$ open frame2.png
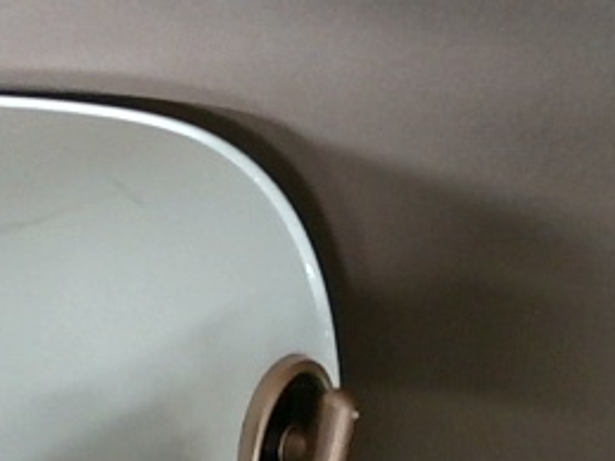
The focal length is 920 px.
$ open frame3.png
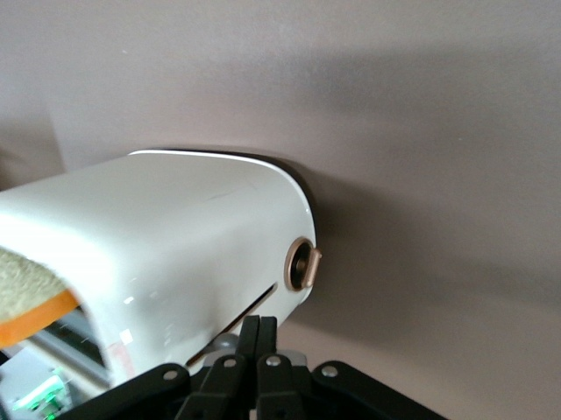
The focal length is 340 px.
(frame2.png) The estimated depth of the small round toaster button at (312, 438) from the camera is 0.20 m.
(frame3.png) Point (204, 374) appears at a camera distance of 0.11 m.
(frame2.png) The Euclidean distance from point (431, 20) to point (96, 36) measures 0.10 m.
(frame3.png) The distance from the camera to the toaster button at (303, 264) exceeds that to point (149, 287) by 0.09 m.
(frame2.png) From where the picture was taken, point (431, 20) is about 0.20 m away.
